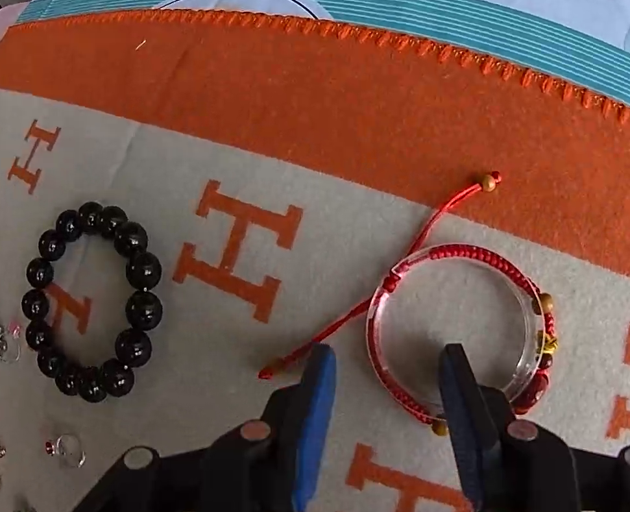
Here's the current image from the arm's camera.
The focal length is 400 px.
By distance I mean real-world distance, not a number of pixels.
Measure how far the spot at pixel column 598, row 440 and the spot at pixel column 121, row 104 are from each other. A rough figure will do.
27 cm
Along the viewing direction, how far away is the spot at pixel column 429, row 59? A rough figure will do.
15 cm
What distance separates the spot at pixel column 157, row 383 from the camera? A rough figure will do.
14 cm
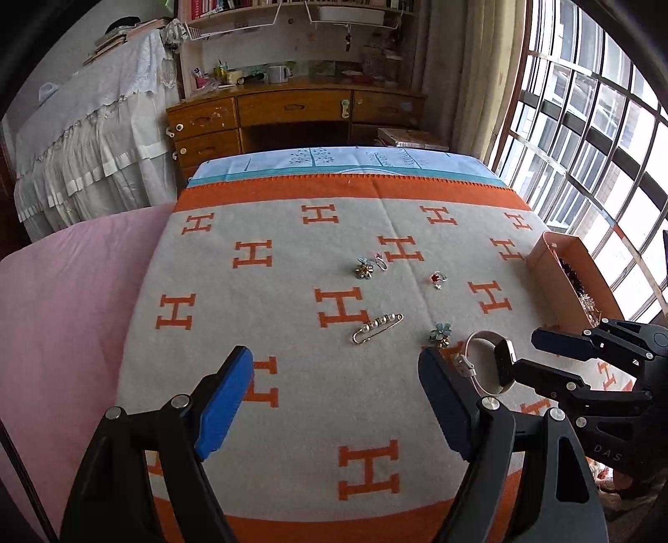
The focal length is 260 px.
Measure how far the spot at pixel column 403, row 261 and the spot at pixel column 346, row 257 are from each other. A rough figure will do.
7 cm
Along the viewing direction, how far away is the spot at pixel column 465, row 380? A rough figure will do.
8 cm
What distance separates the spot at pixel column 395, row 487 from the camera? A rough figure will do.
14 cm
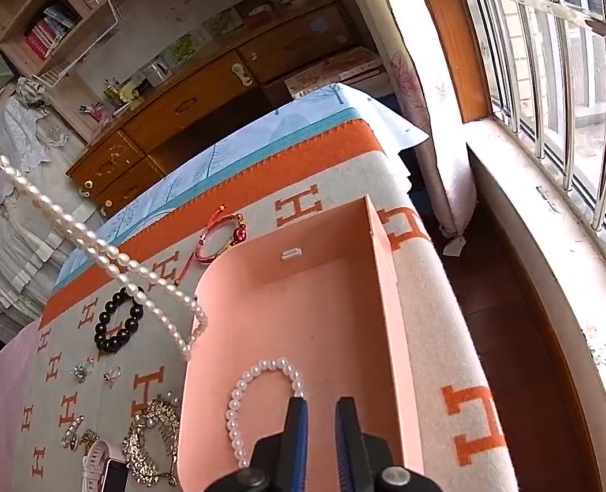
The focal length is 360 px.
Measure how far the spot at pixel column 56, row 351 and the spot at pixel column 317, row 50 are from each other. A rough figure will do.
104 cm
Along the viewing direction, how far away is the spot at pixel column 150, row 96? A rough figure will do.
107 cm
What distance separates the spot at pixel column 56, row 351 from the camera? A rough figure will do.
44 cm
